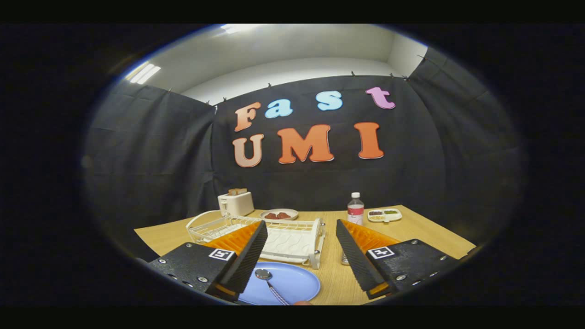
Report the depth value at the white dish rack located at (x=292, y=241). Use centimetres. Format: JSON

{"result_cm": 39.3}

Is the gap between the camera and pixel (x=357, y=91) smaller than 53 cm? Format: JSON

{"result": false}

Going by depth from the camera, is the white toaster located at (x=236, y=203) the nearer one relative to the white divided tray located at (x=384, y=214)? Format: JSON

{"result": false}

